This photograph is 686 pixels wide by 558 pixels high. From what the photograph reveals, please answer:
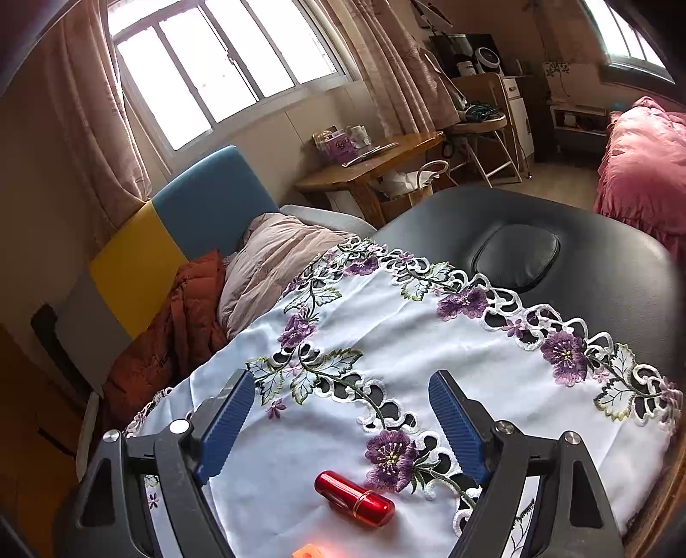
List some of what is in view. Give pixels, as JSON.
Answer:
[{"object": "window", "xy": [223, 65]}]

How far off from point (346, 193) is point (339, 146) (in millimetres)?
234

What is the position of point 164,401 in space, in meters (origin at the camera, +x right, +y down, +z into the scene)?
(-0.337, 0.192, 0.393)

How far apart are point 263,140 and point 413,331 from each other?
46.82 inches

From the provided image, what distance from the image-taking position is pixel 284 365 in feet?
1.116

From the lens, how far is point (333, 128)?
1.174m

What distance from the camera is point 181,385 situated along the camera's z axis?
409mm

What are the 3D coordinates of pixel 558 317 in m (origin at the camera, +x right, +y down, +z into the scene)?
(0.227, 0.018, 0.206)

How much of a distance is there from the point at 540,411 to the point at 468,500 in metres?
0.093

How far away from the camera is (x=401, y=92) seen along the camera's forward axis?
3.407ft

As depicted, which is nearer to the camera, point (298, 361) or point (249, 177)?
point (298, 361)

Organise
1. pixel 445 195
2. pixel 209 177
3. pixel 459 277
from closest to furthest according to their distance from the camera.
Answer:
pixel 459 277 → pixel 445 195 → pixel 209 177

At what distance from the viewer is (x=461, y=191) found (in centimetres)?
48.9

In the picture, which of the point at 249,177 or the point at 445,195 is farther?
the point at 249,177

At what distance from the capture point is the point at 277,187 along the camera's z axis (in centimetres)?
114.5

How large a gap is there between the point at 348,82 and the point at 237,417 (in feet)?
5.388

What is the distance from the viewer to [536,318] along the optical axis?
0.221 m

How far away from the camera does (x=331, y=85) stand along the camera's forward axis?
1095mm
